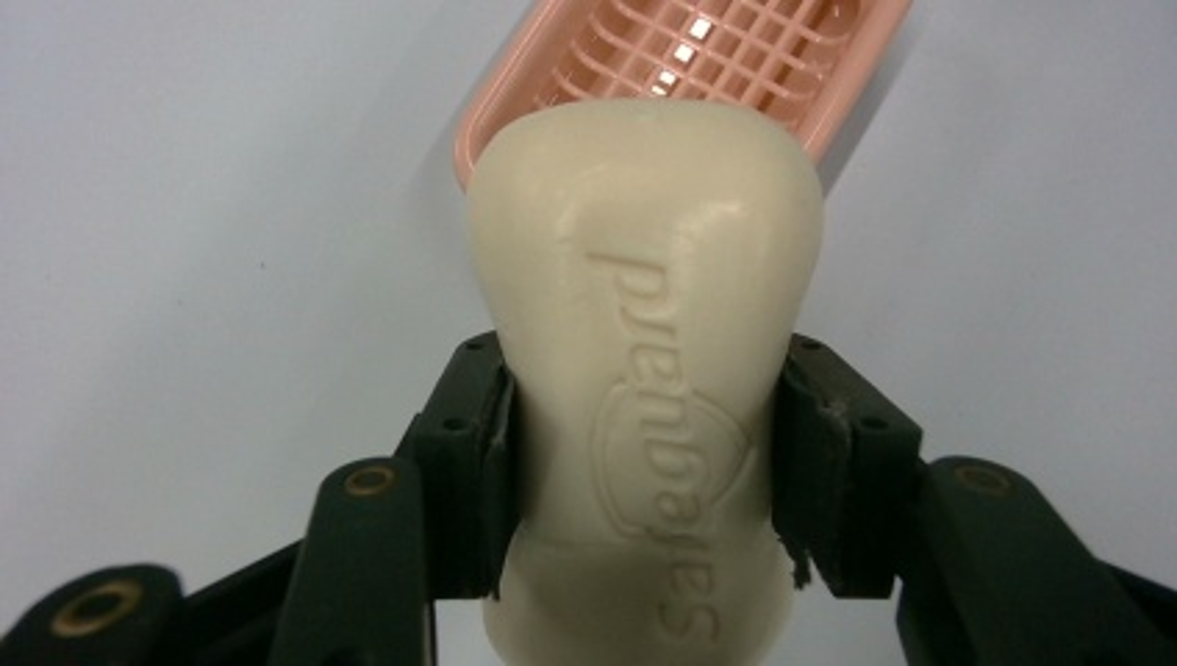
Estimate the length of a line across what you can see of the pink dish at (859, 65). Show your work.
Physical size ≈ 10.9 cm
Opposite edges: (474, 94), (876, 69)
Apparent size = √((876 − 474)² + (94 − 69)²) = 403 px
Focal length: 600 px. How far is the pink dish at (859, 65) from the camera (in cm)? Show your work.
Depth = focal length × physical size ÷ apparent size = 600 × 10.9 ÷ 403 = 16.2 cm
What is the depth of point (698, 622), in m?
0.083
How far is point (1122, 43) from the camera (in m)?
0.184
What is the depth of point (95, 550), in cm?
18.5
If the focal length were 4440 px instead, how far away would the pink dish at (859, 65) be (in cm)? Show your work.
Depth = focal length × physical size ÷ apparent size = 4440 × 10.9 ÷ 403 = 120.1 cm
